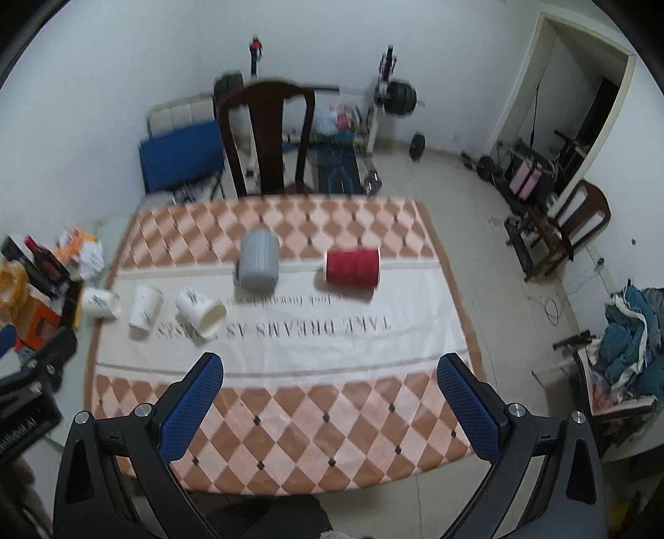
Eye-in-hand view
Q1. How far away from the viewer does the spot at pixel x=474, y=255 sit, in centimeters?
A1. 160.5 centimeters

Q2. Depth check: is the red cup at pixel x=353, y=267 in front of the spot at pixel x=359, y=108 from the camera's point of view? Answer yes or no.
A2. yes

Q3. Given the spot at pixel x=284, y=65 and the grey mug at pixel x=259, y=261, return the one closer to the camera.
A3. the grey mug at pixel x=259, y=261

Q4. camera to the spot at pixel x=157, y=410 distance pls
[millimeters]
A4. 64 millimeters

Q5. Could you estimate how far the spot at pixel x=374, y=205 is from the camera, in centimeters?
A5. 67.4 centimeters

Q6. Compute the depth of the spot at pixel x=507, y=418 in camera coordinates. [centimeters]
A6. 6.1 centimeters

